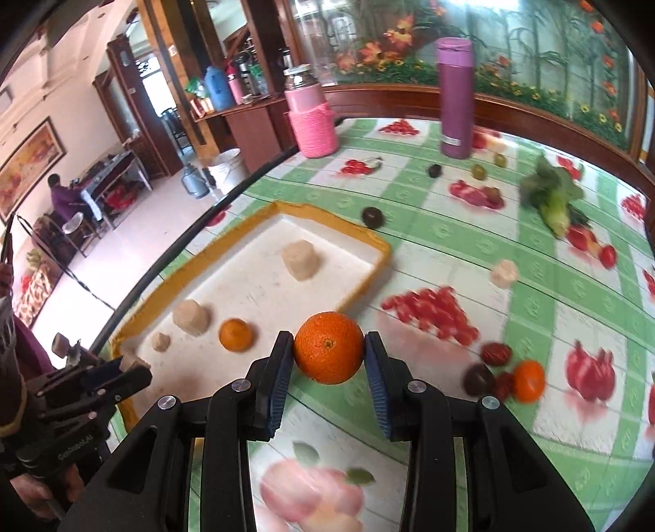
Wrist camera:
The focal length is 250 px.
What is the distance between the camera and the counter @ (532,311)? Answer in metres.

0.184 m

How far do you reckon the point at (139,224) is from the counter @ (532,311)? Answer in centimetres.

322.6 cm

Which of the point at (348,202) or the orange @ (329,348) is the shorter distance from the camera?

The orange @ (329,348)

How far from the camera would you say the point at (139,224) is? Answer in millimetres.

2301 mm

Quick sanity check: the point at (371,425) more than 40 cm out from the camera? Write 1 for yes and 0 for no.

0

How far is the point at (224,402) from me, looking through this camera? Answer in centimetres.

6.8 cm

